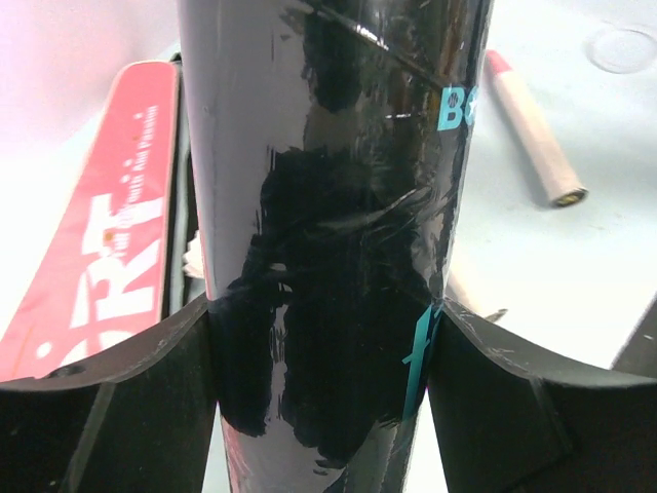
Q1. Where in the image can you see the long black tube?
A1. (329, 205)

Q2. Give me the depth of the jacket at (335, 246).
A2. not visible

